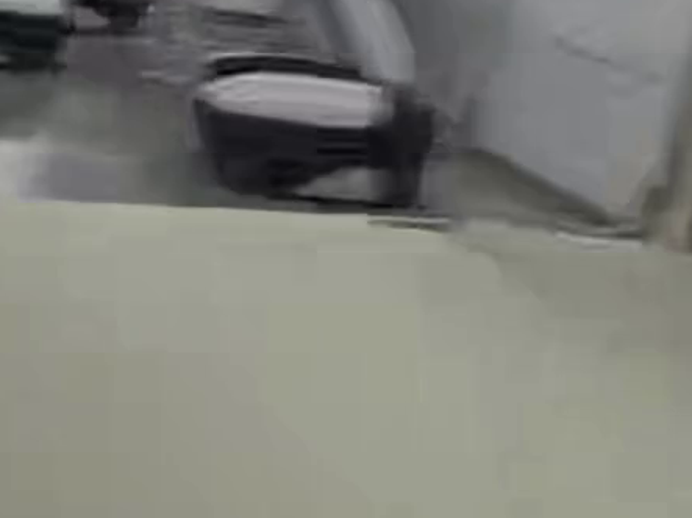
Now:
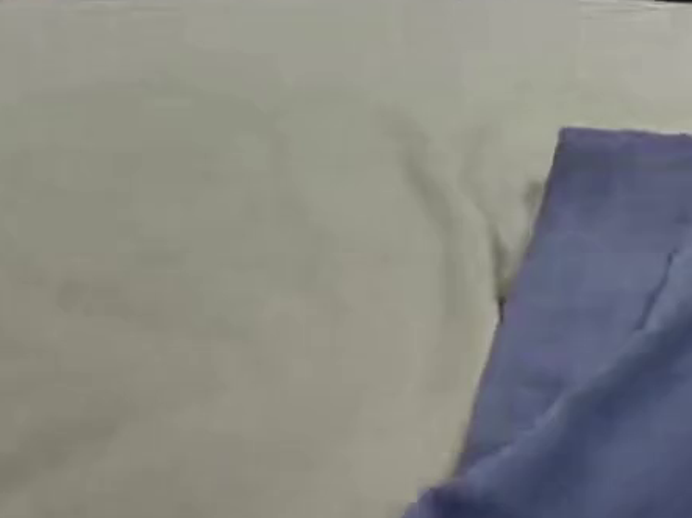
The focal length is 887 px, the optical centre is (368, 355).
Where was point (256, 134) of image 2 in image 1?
out of view
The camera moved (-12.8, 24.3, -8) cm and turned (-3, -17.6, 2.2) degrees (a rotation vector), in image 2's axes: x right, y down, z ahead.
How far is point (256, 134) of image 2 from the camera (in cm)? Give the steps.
Match in image 1: out of view, so can't triangulate
Depth: about 42.3 cm
